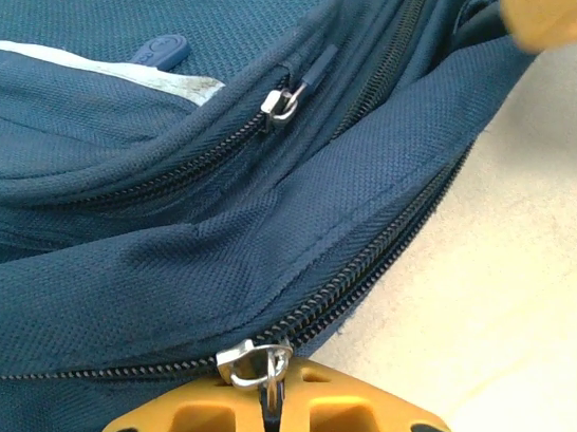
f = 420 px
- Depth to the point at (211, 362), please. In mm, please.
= 90
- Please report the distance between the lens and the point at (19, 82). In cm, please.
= 14.9
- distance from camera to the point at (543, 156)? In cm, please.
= 18.5
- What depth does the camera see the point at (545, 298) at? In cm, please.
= 15.1
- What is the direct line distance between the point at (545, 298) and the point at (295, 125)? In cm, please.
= 10.9
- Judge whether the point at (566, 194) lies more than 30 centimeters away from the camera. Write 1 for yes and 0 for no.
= 0
